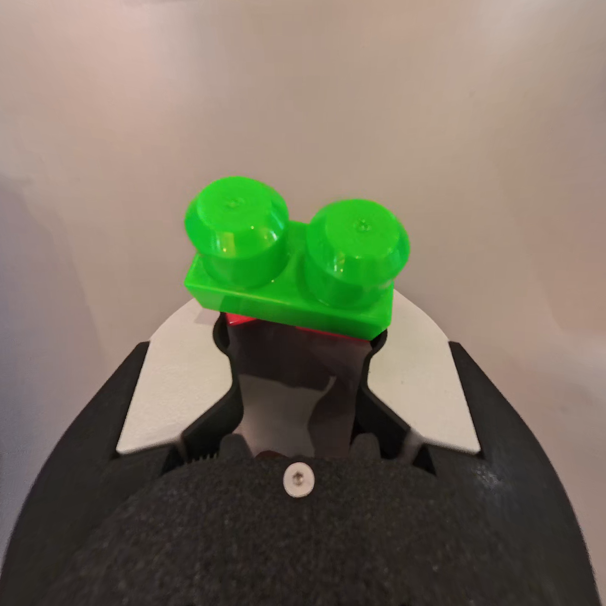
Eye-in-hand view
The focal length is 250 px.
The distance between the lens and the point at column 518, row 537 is 4.5 centimetres.
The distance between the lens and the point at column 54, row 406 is 13.0 centimetres.
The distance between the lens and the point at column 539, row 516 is 4.7 centimetres.
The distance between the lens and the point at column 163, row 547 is 4.1 centimetres.
